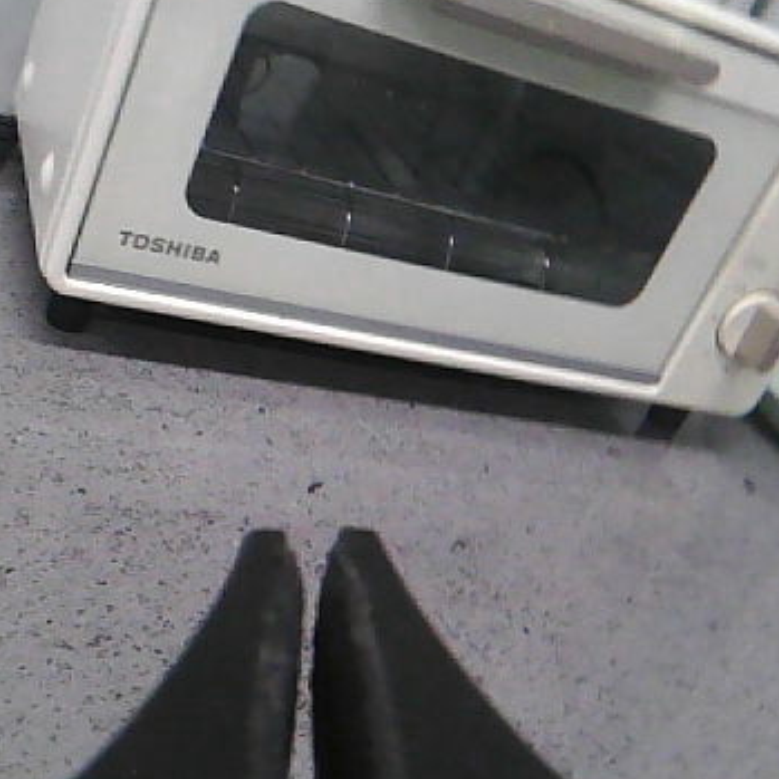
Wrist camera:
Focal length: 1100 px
### Compared with the jaws, is the handle bar @ (x=550, y=12) on the left or the right? Use a full sentence.
From the hand's current position, the handle bar @ (x=550, y=12) is to the right.

### How far forward of the tool tip is the handle bar @ (x=550, y=12), along the tool axis? Use a full sentence.
The gripper's remaining advance to be level with the handle bar @ (x=550, y=12) is 29.9 cm.

### Gripper vs the handle bar @ (x=550, y=12) in the camera picture: move up or move down to point straight at it? Use a full sentence.
In the camera picture, the jaws need to travel toward the handle bar @ (x=550, y=12) by going up.

